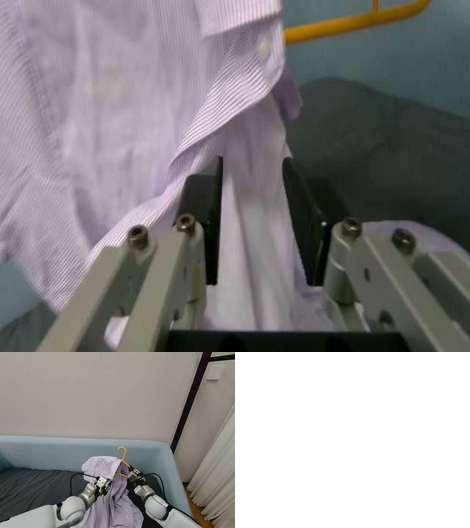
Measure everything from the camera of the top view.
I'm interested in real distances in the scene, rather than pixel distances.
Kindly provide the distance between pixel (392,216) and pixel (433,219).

approximately 5.3 centimetres

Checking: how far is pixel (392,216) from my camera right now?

approximately 40.1 centimetres

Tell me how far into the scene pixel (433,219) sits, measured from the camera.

approximately 37.2 centimetres

